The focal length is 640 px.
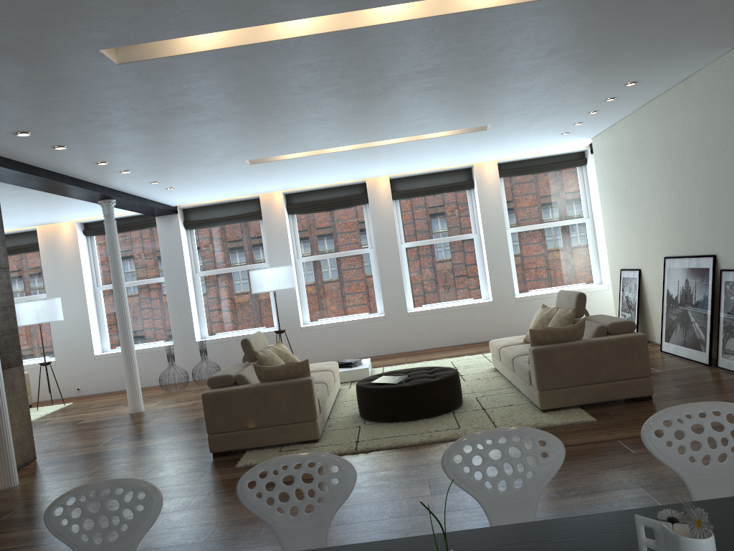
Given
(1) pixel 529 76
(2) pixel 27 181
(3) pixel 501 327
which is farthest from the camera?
(3) pixel 501 327

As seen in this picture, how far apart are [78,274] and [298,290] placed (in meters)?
3.80

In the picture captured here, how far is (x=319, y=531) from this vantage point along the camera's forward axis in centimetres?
224

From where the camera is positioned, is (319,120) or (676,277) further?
(676,277)

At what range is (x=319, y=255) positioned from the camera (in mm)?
11229

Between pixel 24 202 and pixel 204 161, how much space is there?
2869 mm

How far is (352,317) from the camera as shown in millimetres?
11176

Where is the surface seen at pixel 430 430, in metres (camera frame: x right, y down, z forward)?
(0.55, 1.34, 5.53)

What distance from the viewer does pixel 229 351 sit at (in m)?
10.9

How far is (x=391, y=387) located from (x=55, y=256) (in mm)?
7682

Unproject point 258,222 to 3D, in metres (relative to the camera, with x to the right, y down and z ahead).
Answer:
(-1.92, -0.93, 11.25)

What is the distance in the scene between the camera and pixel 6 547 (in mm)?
4165

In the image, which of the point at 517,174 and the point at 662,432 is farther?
the point at 517,174

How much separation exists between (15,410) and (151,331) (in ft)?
16.4

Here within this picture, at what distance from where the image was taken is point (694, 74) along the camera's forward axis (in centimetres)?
647

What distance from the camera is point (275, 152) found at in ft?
24.6

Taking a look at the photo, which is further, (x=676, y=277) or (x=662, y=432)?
(x=676, y=277)

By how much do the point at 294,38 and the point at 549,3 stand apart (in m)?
1.65

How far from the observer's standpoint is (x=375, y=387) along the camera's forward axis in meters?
6.08

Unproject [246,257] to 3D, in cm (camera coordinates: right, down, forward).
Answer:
(-213, -31, 1127)

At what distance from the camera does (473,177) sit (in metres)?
11.0

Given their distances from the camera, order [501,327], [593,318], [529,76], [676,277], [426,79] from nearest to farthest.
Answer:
1. [426,79]
2. [529,76]
3. [593,318]
4. [676,277]
5. [501,327]

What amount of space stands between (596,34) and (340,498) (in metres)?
4.10
